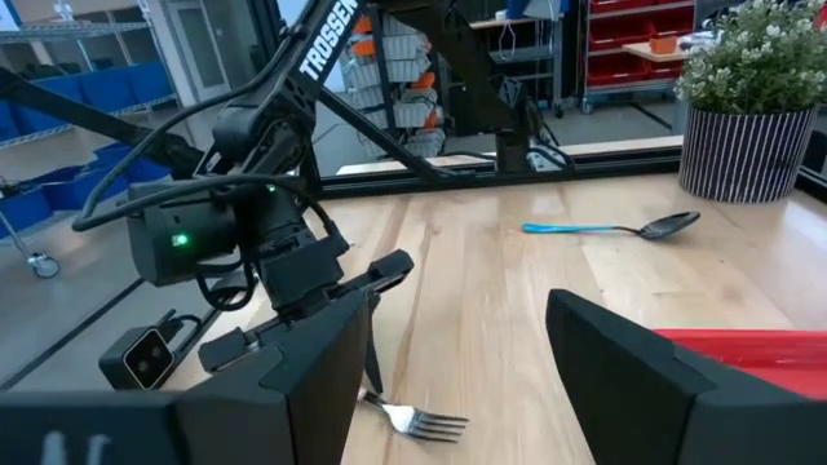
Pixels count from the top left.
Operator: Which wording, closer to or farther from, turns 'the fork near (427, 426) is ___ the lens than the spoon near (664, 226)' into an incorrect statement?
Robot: Farther from
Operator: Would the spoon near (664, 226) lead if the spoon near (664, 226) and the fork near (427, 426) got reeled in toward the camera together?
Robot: No
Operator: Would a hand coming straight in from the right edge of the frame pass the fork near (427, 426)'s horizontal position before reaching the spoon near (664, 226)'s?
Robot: No
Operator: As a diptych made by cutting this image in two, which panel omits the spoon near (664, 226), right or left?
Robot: Left
